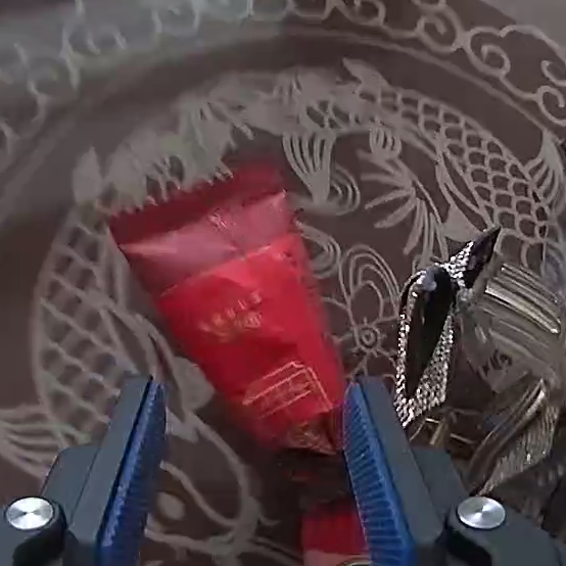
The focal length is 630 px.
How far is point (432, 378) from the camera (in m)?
0.138
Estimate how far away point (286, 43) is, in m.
0.222
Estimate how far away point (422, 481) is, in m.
0.087
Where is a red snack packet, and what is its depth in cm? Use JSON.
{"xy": [218, 253], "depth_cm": 13.7}
